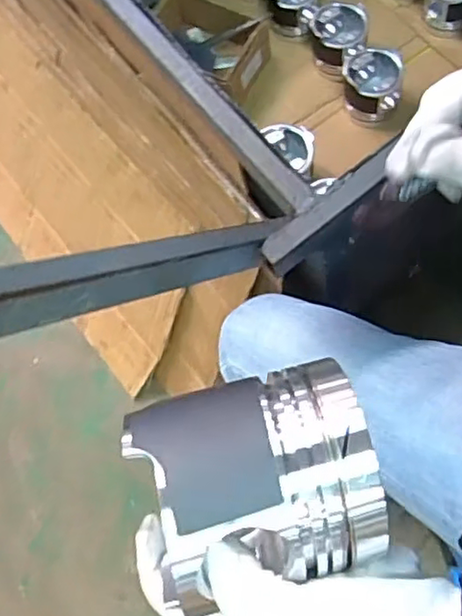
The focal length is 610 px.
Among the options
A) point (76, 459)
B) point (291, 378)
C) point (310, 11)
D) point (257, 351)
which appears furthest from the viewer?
point (76, 459)

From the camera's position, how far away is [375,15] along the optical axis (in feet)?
3.488

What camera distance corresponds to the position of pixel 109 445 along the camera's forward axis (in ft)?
4.077

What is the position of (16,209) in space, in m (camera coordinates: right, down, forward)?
(-0.410, -0.200, 1.231)

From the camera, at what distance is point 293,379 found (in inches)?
12.86

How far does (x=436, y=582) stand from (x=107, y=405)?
3.324ft

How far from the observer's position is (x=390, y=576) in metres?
0.320

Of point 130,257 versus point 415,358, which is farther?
point 415,358

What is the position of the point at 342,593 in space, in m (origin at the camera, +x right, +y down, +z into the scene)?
(0.054, 0.129, 0.306)

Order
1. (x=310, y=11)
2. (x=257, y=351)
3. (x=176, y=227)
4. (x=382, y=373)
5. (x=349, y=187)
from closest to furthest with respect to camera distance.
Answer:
(x=349, y=187) < (x=382, y=373) < (x=257, y=351) < (x=176, y=227) < (x=310, y=11)

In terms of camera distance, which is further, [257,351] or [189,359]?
[189,359]

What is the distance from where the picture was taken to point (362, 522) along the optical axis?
0.304 metres

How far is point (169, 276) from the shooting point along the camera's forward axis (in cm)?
42.6

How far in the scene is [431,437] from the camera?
1.781 ft

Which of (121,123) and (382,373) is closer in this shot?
(382,373)

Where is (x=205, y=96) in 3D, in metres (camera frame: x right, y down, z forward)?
(-0.024, -0.193, 0.537)

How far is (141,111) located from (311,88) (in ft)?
1.327

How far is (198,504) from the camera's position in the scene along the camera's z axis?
0.946 ft

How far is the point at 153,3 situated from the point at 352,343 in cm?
82.7

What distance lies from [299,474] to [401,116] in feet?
2.727

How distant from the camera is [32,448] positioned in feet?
4.021

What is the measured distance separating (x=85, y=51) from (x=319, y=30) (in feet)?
1.294

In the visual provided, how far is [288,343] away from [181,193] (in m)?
0.278
